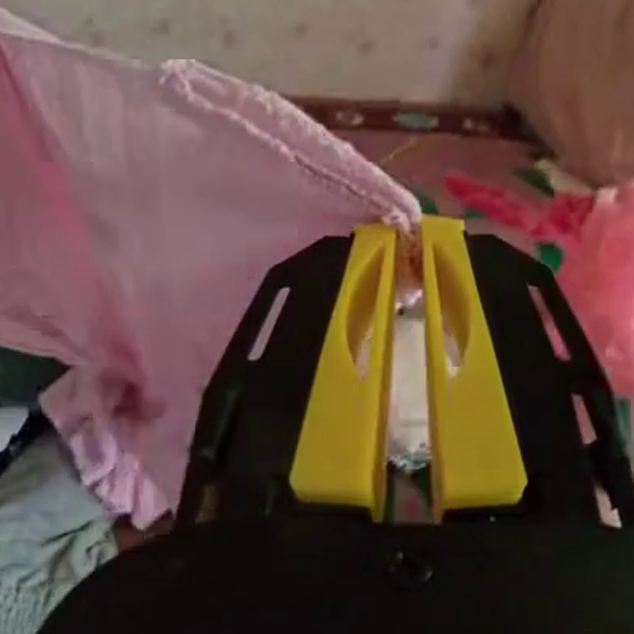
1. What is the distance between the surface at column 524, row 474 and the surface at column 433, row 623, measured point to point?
About 27 millimeters.
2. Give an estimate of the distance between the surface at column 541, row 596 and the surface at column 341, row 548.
Estimated: 25 millimeters.
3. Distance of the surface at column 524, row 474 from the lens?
Approximately 62 millimeters.
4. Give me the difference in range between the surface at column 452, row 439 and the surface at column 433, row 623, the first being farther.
Approximately 23 millimeters.
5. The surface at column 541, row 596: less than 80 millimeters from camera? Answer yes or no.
yes
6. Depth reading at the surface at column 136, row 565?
It's 56 millimeters away.
